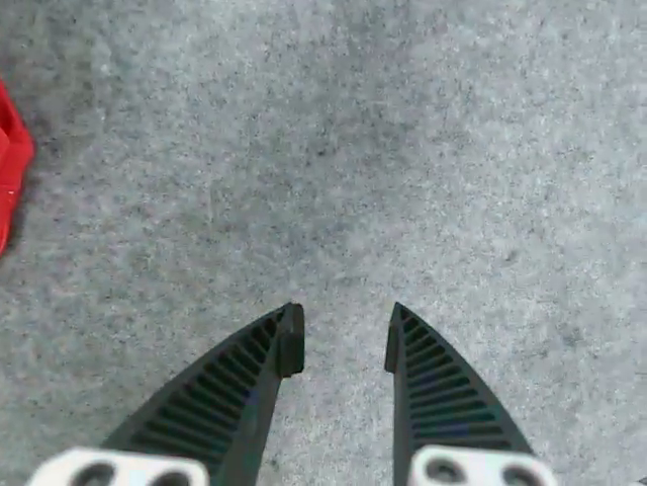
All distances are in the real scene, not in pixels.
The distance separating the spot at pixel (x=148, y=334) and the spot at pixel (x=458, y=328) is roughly 0.152 meters.
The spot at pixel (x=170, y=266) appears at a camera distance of 0.201 meters.
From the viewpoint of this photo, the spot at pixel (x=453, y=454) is 0.074 meters away.
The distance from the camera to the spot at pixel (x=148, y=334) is 0.201 meters.
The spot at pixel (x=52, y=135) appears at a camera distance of 0.187 meters.
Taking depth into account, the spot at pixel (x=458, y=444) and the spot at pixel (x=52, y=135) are 0.191 meters apart.
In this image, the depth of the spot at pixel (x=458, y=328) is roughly 0.239 meters.
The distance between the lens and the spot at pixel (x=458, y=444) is 0.083 meters.
